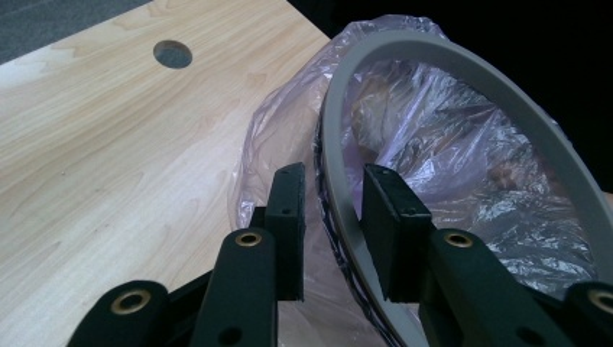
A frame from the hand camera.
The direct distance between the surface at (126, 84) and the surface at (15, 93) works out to 10.5 cm.
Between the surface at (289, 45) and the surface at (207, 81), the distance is 16.5 cm.
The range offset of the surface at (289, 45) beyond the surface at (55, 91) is 17.1 cm.
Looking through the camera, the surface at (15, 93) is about 32.9 cm away.
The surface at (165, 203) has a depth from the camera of 34.3 cm.
